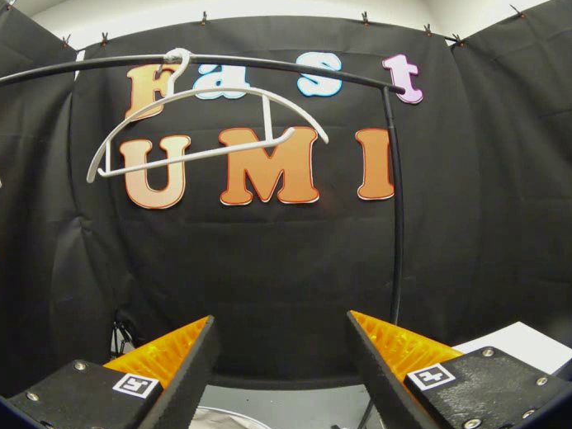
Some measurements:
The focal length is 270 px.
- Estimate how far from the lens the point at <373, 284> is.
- About 101.6 cm
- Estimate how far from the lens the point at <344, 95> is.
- About 99.4 cm
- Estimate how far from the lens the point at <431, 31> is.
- About 102.4 cm
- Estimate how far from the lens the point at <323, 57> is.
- About 98.5 cm
